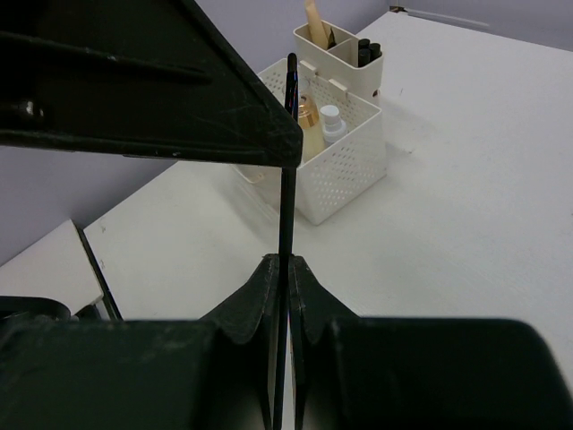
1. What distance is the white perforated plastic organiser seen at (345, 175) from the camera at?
403 millimeters
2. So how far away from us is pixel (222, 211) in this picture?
490 millimeters
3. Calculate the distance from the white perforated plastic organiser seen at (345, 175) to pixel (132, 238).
316 millimeters
